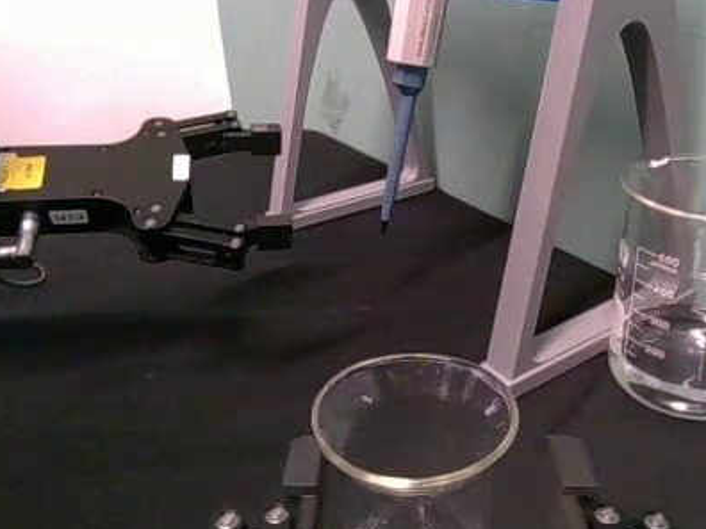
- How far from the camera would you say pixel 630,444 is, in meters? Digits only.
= 0.345
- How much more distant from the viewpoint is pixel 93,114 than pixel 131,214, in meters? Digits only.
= 0.675
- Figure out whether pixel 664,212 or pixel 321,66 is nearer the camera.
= pixel 664,212
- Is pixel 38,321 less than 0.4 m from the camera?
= nope
